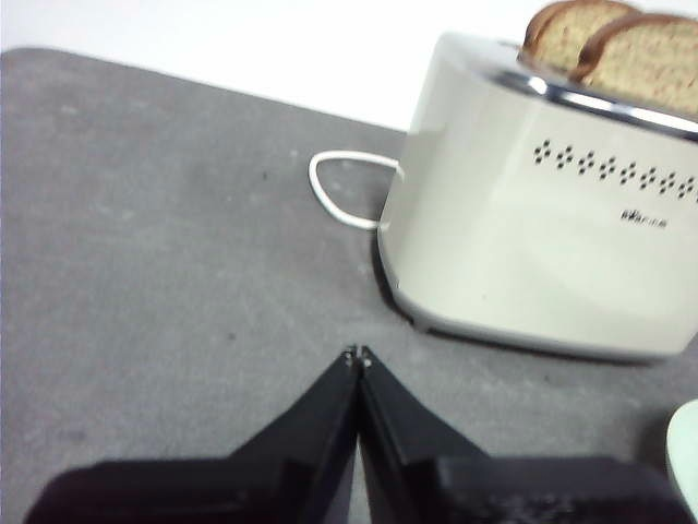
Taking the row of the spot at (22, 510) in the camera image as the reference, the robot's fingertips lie above it.
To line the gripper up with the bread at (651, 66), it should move 168 millimeters right and 78 millimeters up.
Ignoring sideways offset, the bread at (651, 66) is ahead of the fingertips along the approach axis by 190 millimeters.
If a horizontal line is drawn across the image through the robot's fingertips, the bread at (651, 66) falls above it.
